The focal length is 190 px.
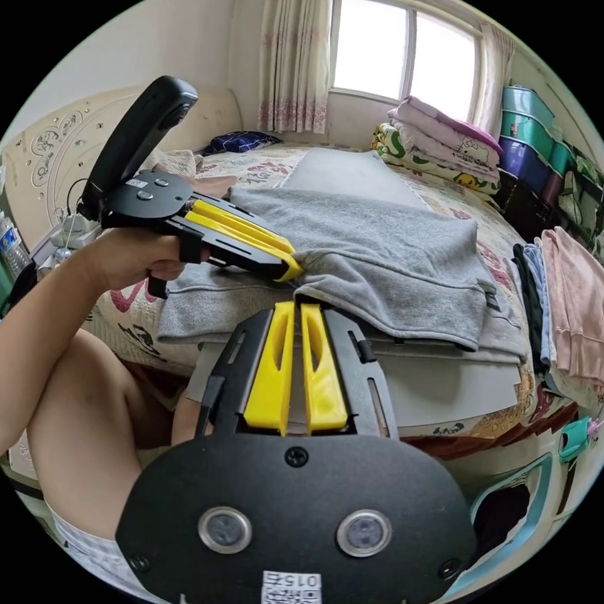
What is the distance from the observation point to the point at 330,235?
11.64 inches

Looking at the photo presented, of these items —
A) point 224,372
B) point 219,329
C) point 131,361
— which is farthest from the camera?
point 131,361

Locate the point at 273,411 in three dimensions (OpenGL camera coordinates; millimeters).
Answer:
(-10, -38, -61)

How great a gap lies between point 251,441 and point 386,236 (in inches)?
13.87

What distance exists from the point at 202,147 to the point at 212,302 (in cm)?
159.9

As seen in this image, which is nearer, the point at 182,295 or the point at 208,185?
the point at 182,295

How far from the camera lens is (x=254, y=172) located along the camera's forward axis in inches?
26.81

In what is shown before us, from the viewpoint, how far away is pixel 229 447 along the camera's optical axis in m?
0.04

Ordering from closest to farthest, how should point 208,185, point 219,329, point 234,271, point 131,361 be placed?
point 219,329 → point 234,271 → point 131,361 → point 208,185

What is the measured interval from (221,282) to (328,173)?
0.67m

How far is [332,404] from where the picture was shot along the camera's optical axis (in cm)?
6.3

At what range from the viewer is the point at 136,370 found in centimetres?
34.1

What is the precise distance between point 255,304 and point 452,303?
24.2 centimetres

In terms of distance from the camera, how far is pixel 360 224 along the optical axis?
1.104 feet

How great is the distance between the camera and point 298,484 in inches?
1.42

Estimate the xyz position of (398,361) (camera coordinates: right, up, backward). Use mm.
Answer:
(111, -67, -201)

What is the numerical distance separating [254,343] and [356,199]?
42.8cm

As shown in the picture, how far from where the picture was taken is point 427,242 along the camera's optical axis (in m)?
0.29

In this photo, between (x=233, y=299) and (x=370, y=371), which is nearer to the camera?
(x=370, y=371)

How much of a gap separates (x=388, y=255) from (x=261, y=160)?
945mm

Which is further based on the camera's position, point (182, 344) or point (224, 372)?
point (182, 344)

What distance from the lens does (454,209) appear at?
2.095 ft

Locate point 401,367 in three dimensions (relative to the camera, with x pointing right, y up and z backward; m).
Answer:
(0.114, -0.073, -0.197)
